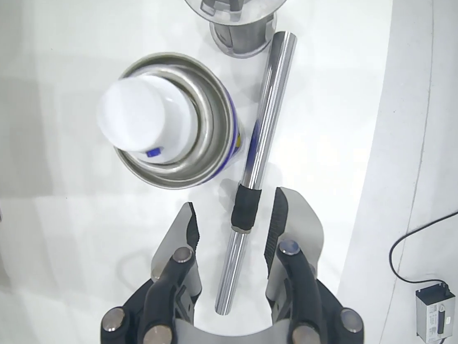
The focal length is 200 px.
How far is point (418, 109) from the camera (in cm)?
62.0
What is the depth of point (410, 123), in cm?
63.3
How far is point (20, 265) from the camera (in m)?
0.221
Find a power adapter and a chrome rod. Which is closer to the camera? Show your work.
Power adapter: at (434, 315), depth ≈ 72.7 cm
Chrome rod: at (265, 113), depth ≈ 13.6 cm
Comparison: 13.6 < 72.7
Closer to the camera: chrome rod
